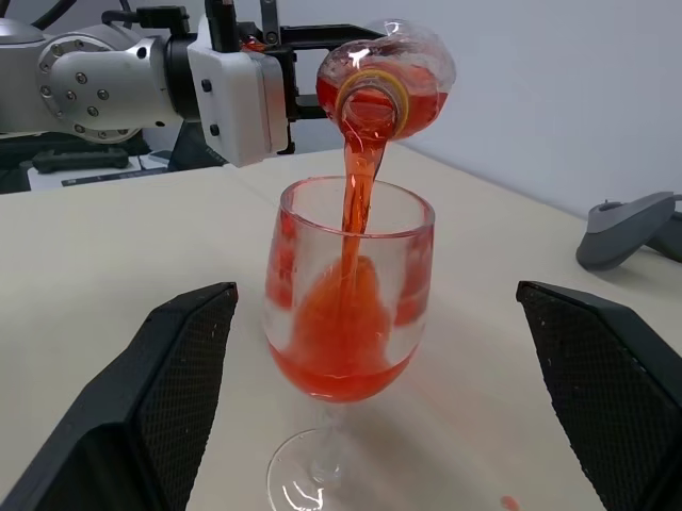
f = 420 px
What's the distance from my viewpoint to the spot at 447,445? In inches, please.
10.7 inches
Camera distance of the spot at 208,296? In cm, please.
8.7 centimetres
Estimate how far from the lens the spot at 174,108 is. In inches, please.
9.0 inches
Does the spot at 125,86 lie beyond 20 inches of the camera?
no
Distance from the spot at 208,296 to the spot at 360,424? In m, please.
0.227 metres
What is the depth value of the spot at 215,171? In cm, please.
66.1 centimetres
